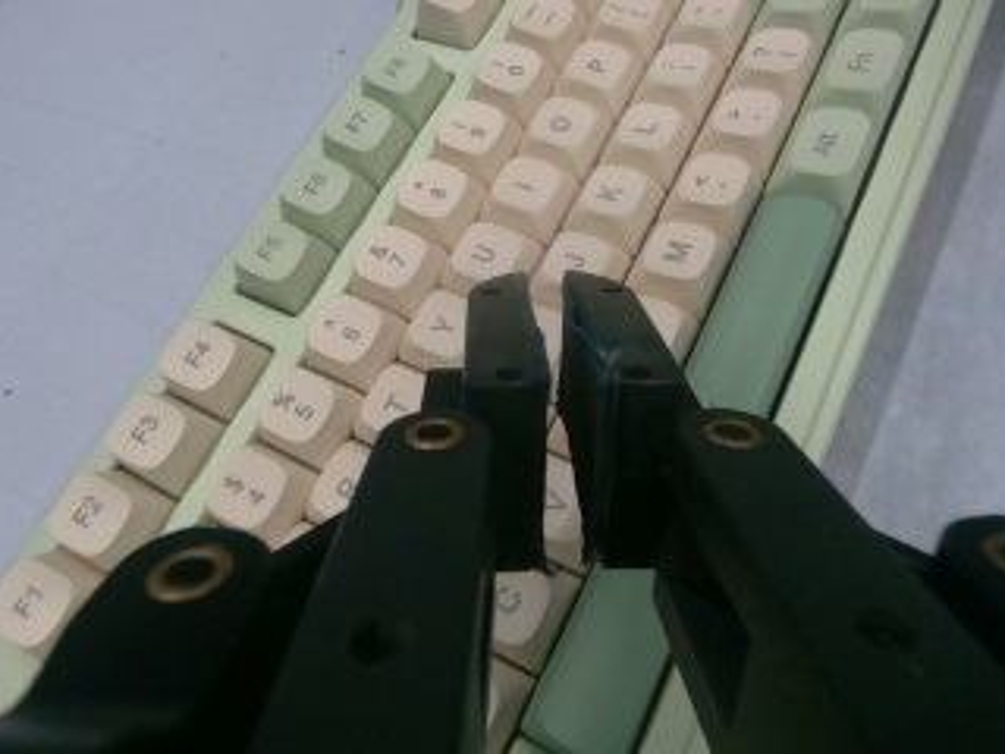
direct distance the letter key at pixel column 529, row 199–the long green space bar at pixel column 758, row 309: 0.055 meters
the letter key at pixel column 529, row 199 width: 0.016 meters
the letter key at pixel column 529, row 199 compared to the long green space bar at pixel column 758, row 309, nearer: The long green space bar
